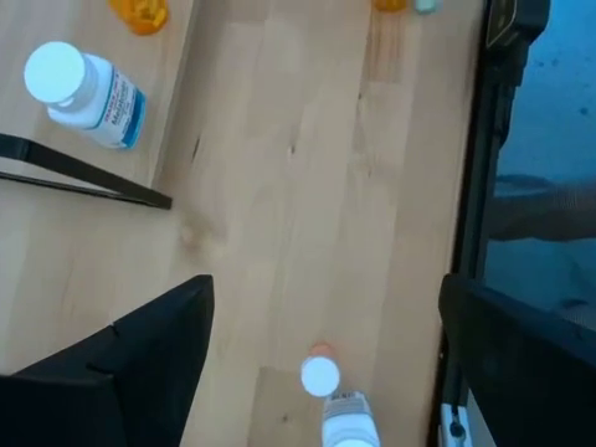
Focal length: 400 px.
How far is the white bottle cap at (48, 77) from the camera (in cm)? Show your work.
Physical span ≈ 3.9 cm
Edge pixels: (31, 95), (76, 50)
Apparent span = √((76 - 31)² + (95 - 50)²) = 64 px
Distance = focal length × physical span / apparent span = 400 × 3.9 / 64 = 24.4 cm
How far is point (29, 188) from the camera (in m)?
0.38
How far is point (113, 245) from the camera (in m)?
0.36
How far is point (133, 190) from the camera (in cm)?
28.7
